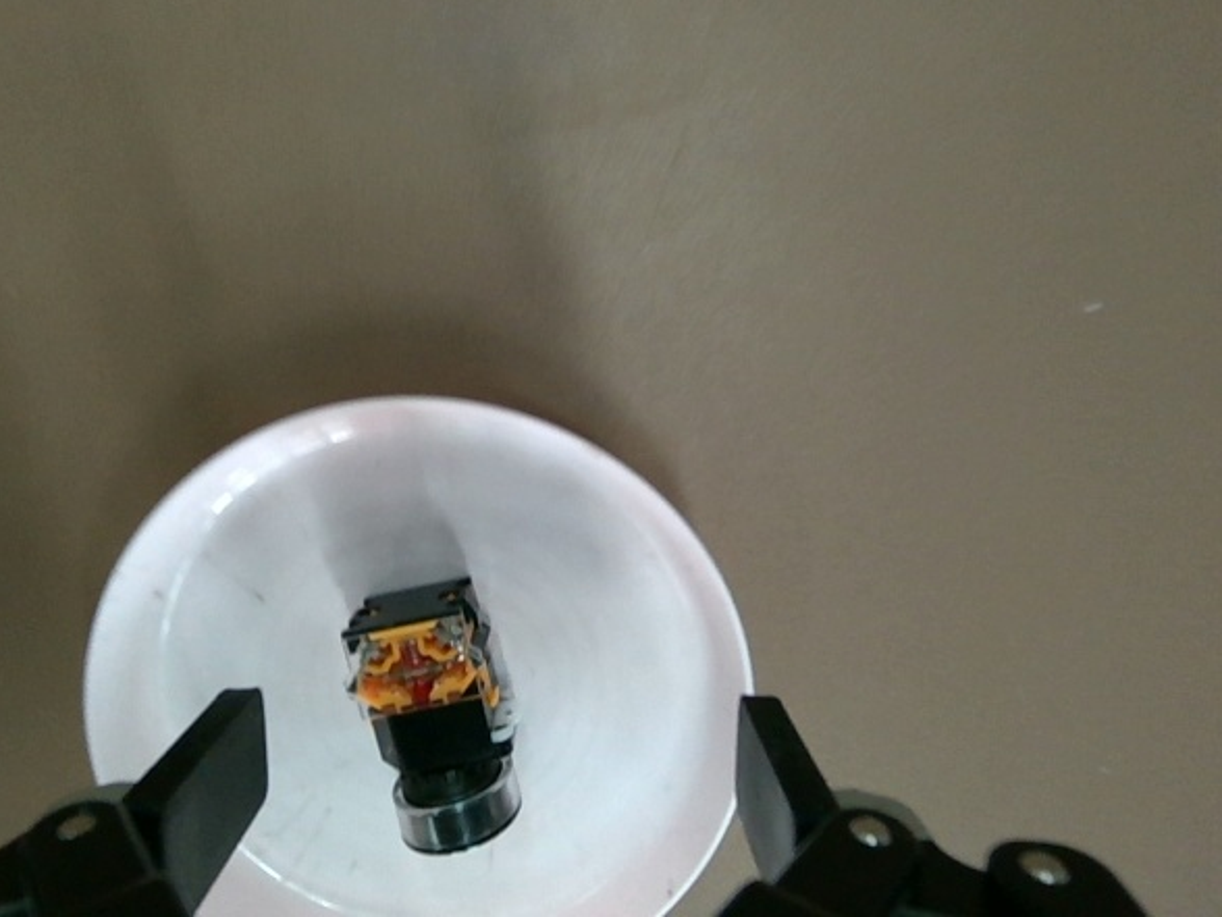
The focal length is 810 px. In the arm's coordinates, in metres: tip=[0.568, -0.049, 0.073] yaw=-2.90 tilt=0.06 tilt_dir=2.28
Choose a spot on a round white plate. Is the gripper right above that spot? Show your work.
Round white plate: at (341, 502)
Where the gripper would land: (515, 592)
Gap right in the picture ≈ -0.048 m
Gap up in the picture ≈ 0.028 m
Picture right, in the arm's axes = (cos(yaw), sin(yaw)) = (cos(-2.90), sin(-2.90)) = (-0.971, -0.239)
Picture up, in the arm's axes = (-sin(yaw), cos(yaw)) = (0.239, -0.971)
Move = gap right × picture right + gap up × picture up = -0.048 × (-0.971, -0.239) + 0.028 × (0.239, -0.971) = (0.053, -0.016) m
New position = tip + move = (0.568, -0.049) + (0.053, -0.016) = (0.621, -0.065) m
Length of the move = √(0.053² + (-0.016)²) = 0.055 m
Lined up (within 0.02 m)? 0.055 ≥ 0.02, so no
